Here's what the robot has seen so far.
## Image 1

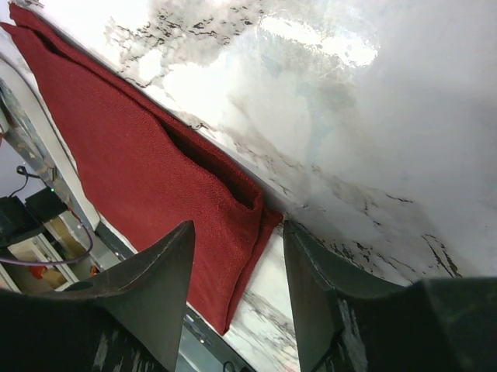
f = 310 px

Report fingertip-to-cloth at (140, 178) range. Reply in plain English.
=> The separation between the fingertips and the cloth at (140, 178) measures 5.0 inches.
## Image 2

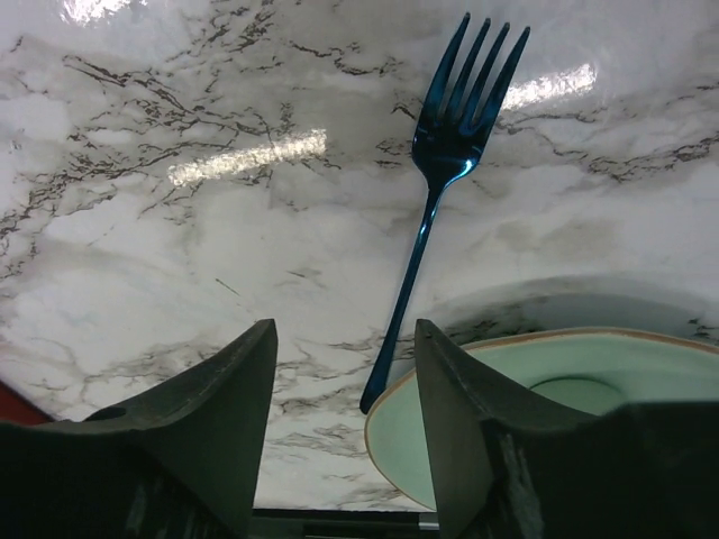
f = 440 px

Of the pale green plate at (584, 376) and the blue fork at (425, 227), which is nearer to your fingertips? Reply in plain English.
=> For the pale green plate at (584, 376) versus the blue fork at (425, 227), the item nearer the tool tip is the blue fork.
